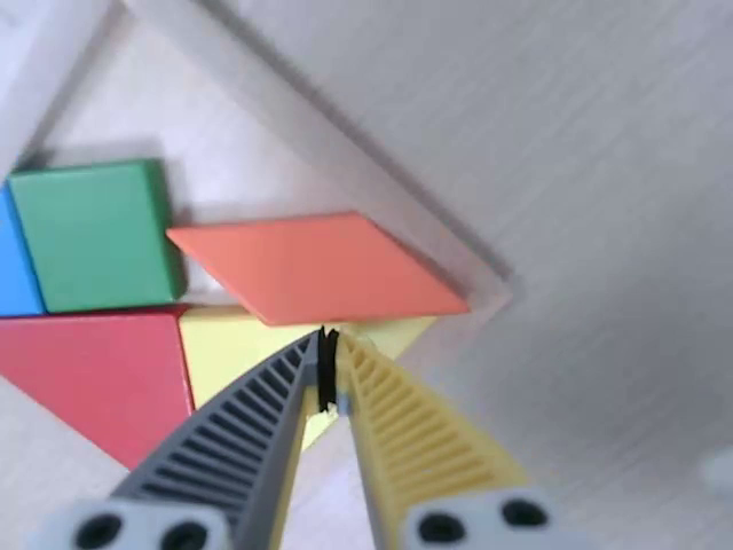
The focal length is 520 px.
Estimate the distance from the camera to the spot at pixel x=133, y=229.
~0.129 metres
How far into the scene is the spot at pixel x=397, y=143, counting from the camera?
~0.126 metres
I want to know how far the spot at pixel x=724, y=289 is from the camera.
~0.133 metres
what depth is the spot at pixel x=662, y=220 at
~0.129 metres
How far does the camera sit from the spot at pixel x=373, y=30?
~0.119 metres
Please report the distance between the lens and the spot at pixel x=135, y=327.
~0.137 metres
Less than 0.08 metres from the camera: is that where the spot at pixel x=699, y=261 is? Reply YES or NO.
NO
